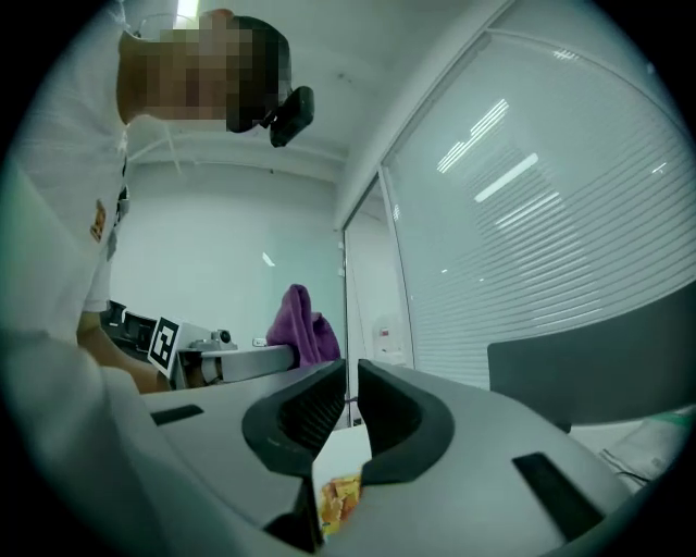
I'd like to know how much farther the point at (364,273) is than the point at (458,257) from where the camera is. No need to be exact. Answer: 1.3 m
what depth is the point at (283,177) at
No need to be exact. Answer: 2.1 m
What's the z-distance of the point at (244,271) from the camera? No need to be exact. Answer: 1.5 m
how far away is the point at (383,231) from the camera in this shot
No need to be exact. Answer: 2.2 m
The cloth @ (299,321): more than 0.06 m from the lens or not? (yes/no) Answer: yes
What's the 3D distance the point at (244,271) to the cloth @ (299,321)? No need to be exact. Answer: 1.8 m
